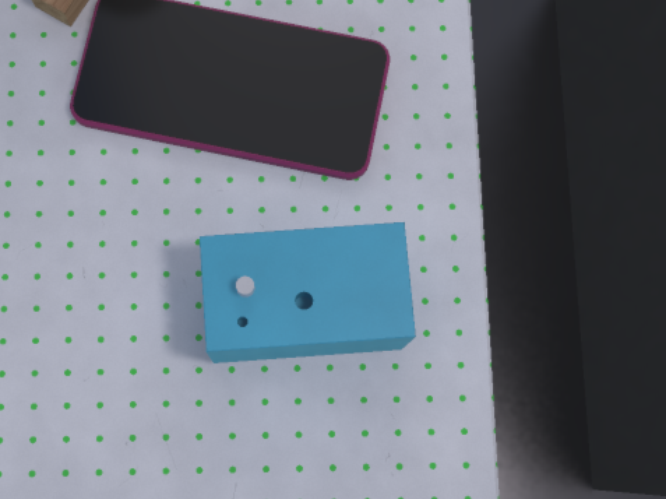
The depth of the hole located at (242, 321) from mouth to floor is 0.008 meters.
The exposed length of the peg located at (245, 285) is 0.008 meters.
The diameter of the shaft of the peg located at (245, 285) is 0.008 meters.
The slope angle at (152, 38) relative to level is 0°.
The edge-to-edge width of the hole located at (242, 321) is 0.005 meters.
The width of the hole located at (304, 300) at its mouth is 0.008 meters.
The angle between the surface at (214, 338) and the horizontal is 1°.
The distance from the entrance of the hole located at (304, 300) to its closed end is 0.013 meters.
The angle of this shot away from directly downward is 13°.
